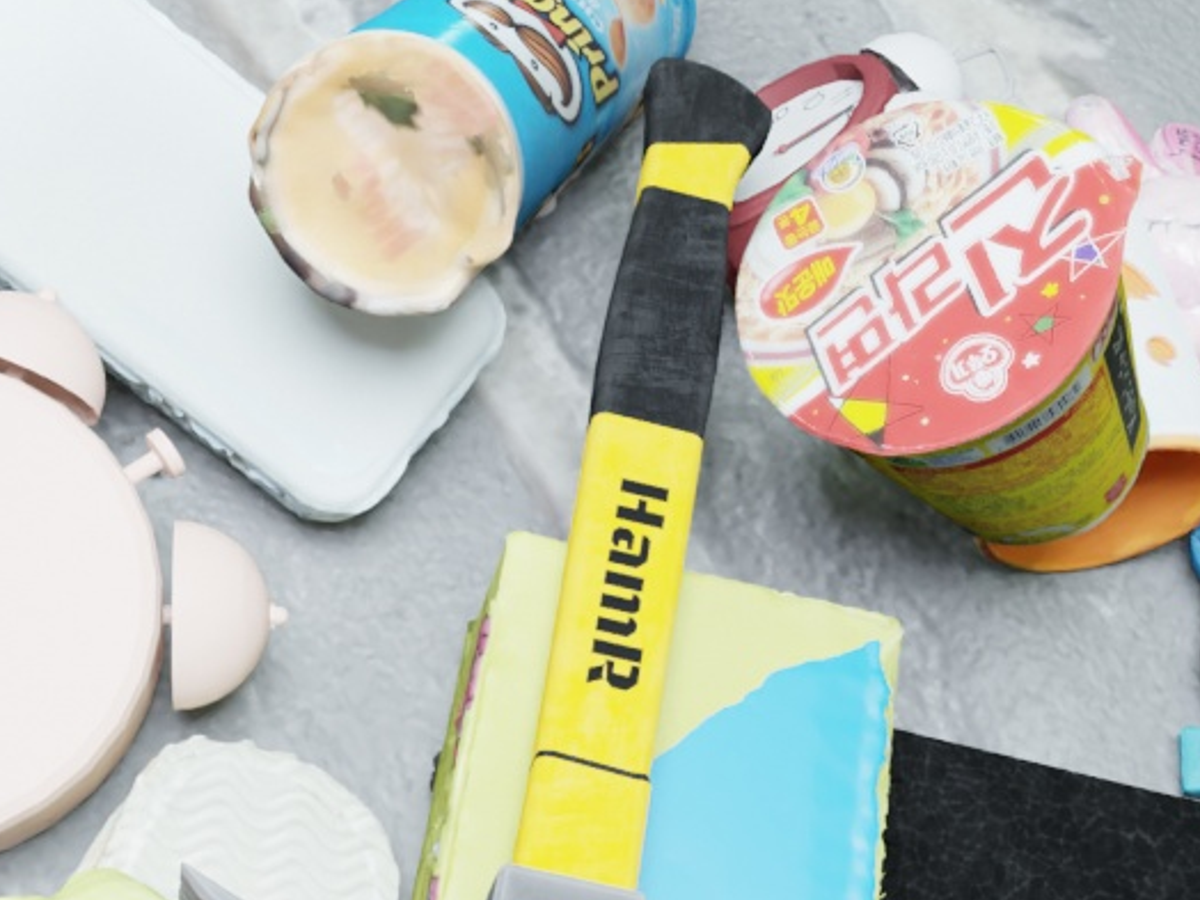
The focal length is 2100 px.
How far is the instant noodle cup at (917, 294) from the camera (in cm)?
57.3
